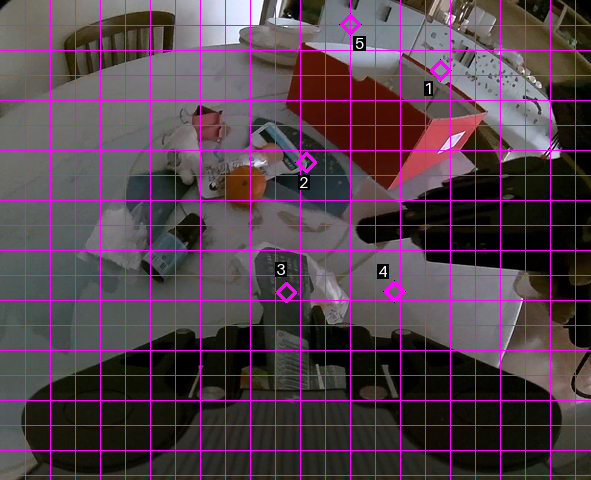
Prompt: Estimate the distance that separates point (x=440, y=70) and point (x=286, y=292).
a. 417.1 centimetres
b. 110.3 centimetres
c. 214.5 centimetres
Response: c.

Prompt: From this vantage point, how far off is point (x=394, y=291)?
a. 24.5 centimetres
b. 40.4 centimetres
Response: a.

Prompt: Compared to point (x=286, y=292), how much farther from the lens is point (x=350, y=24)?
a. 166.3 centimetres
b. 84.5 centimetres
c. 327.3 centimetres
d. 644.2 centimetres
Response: a.

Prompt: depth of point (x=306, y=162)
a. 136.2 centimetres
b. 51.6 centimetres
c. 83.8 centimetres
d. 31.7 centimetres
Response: d.

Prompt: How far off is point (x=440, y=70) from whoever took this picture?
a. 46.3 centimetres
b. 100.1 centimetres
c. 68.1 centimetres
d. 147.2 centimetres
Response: d.

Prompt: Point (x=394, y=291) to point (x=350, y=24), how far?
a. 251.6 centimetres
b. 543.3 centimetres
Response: a.

